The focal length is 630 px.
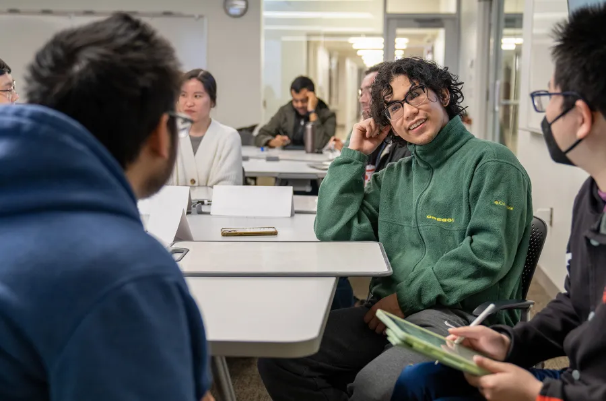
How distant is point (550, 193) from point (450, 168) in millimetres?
2308

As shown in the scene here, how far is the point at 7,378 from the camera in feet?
2.40

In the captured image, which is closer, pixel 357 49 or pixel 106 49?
pixel 106 49

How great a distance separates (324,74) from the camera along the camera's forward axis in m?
8.77

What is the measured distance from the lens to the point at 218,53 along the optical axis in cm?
809

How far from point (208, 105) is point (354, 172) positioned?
1612 millimetres

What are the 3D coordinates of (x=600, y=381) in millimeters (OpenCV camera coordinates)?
(516, 314, 1095)

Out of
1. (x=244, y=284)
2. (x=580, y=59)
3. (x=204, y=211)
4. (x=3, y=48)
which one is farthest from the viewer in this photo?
(x=3, y=48)

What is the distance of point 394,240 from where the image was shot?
76.2 inches

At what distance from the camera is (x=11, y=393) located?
75cm

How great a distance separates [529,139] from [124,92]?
161 inches

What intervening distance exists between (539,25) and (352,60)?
15.7ft

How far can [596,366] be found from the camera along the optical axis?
3.65ft

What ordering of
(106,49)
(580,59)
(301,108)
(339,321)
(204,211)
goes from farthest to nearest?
(301,108), (204,211), (339,321), (580,59), (106,49)

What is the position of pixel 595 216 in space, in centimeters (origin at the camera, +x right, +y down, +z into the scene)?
(54, 3, 117)

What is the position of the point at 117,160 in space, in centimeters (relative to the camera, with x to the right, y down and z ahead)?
(-24, -5, 83)

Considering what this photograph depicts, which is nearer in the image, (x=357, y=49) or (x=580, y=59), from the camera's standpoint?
(x=580, y=59)

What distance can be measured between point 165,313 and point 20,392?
0.19 m

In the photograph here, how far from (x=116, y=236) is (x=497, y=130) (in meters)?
6.35

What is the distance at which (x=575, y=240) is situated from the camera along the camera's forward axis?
1.27 m

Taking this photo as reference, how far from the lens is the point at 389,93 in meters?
1.95

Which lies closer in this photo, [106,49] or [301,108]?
[106,49]

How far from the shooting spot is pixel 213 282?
1.50m
